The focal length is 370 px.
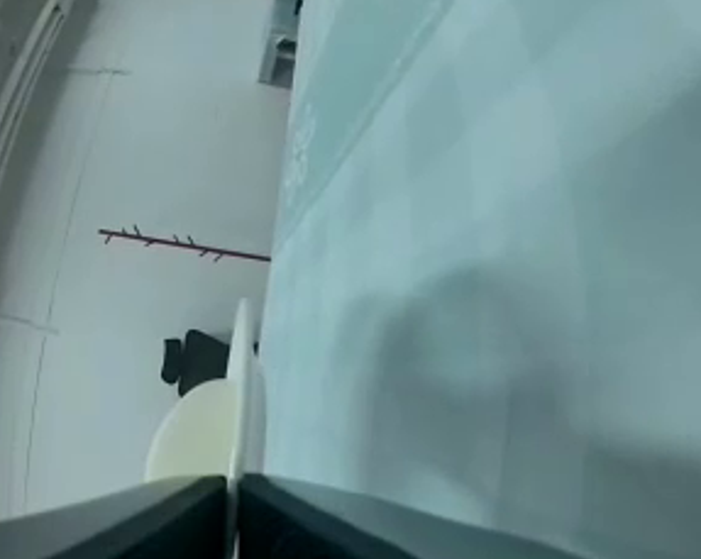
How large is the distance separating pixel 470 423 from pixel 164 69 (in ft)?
12.81

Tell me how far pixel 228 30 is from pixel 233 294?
2755mm

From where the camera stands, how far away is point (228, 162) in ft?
9.89

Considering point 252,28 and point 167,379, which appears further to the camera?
point 252,28

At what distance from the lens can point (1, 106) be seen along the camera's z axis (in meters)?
1.81

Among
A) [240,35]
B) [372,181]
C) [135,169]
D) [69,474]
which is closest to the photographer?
[372,181]

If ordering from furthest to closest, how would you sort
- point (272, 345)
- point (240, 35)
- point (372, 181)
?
1. point (240, 35)
2. point (272, 345)
3. point (372, 181)

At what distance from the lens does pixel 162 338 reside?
8.325 ft

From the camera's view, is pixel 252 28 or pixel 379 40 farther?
pixel 252 28

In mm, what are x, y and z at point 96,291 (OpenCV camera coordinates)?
(-1947, 83, 2397)

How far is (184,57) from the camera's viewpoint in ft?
9.98

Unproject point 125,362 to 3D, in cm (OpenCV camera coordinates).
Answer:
(-167.5, 64.4, 239.4)

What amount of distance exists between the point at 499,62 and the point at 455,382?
137 mm

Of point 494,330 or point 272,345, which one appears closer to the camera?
point 494,330

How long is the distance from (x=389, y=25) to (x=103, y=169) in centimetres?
319.3

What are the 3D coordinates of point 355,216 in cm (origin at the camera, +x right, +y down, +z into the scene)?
(0.5, -5.0, 29.7)

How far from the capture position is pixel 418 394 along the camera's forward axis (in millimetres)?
173

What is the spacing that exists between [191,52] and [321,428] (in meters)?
3.95

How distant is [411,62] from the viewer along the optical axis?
23.7 centimetres

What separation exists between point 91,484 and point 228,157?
299.5cm

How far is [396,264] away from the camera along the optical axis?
0.721 ft

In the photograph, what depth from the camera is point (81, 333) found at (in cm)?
229.5

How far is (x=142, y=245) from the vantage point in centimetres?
260.6
